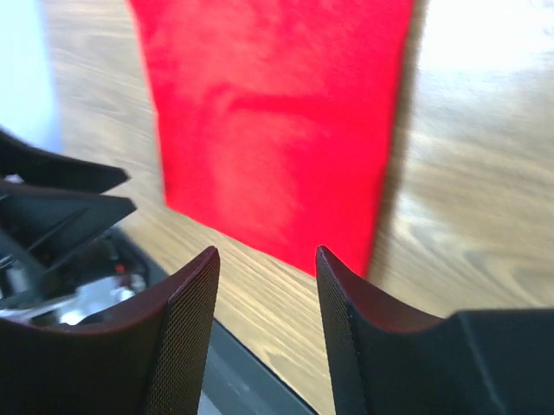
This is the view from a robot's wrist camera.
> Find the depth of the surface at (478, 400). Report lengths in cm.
Seen from the camera, the surface at (478, 400) lies at a depth of 3.3cm.
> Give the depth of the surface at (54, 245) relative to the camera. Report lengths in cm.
The z-distance from the camera to the surface at (54, 245) is 25.9cm.
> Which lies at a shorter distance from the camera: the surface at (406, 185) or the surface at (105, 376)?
Looking at the surface at (406, 185) and the surface at (105, 376), the camera sits closer to the surface at (105, 376).
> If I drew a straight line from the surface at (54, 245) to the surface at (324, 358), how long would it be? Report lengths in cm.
From the surface at (54, 245) to the surface at (324, 358) it is 22.5cm.
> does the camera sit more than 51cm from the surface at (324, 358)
No.
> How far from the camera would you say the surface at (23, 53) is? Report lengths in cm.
The distance between the lens and the surface at (23, 53) is 57.6cm.
